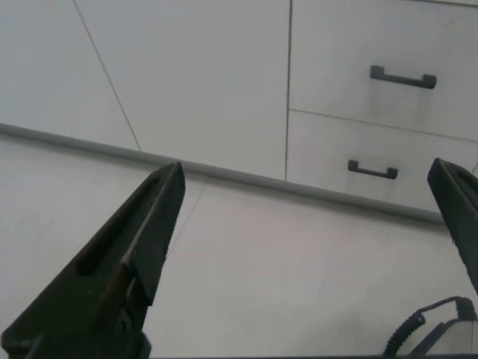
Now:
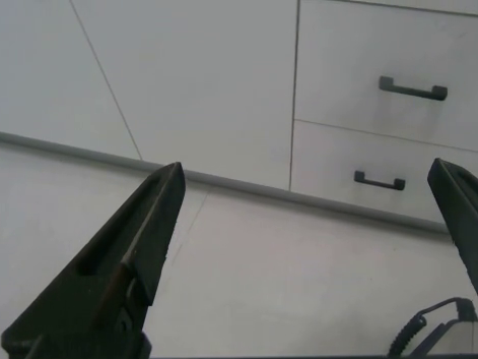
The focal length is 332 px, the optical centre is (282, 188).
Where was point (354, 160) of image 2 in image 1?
[348, 149]
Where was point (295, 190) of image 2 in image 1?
[291, 180]
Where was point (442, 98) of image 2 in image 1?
[432, 86]
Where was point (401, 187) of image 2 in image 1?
[394, 176]
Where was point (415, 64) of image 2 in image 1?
[405, 53]
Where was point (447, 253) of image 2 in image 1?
[444, 245]
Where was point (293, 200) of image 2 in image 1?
[290, 191]
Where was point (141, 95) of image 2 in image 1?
[139, 85]
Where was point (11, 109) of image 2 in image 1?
[12, 101]
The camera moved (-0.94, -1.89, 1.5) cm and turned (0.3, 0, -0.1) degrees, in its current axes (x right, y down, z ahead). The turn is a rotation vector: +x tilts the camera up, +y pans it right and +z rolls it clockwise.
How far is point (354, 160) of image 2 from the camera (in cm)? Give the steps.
In image 1: (348, 149)
Lens distortion: small
With the camera's turn undone = (348, 149) rotated by (-0.3, 0, 0.1) degrees = (348, 151)
Parallax in y = 151 - 160 = -9 px, too small to triangulate
Depth by eye ≈ 65.7 cm
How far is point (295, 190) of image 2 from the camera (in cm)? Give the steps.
In image 1: (291, 180)
Lens distortion: small
With the camera's turn undone = (291, 180) rotated by (-0.3, 0, 0.1) degrees = (291, 182)
Parallax in y = 182 - 190 = -8 px, too small to triangulate
Depth by eye ≈ 77.2 cm
